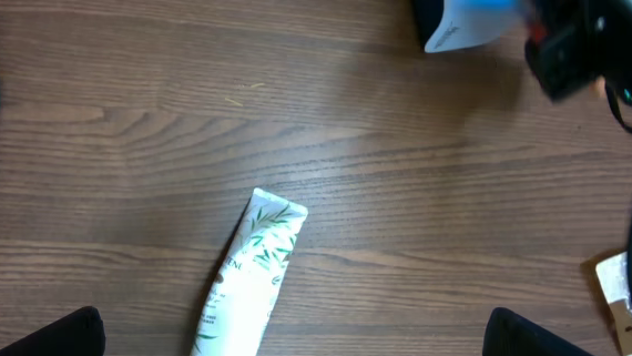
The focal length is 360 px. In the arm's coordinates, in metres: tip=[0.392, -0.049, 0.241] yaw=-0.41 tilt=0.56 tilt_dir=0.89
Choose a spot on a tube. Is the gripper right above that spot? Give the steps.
Tube: at (244, 293)
Spot straight below the gripper: (246, 261)
Gap right in the picture: about -0.002 m
Gap up in the picture: about -0.026 m
Picture right, in the arm's axes = (cos(yaw), sin(yaw)) = (cos(-0.41), sin(-0.41)) = (0.917, -0.399)
Picture up, in the arm's axes = (-sin(yaw), cos(yaw)) = (0.399, 0.917)
Move = gap right * picture right + gap up * picture up = -0.002 * (0.917, -0.399) + (-0.026) * (0.399, 0.917) = (-0.012, -0.023) m
New position = tip + move = (0.392, -0.049) + (-0.012, -0.023) = (0.380, -0.072) m
Distance to move = sqrt((-0.012)^2 + (-0.023)^2) = 0.026 m
Lined up (within 0.02 m)? 0.026 >= 0.02, so no
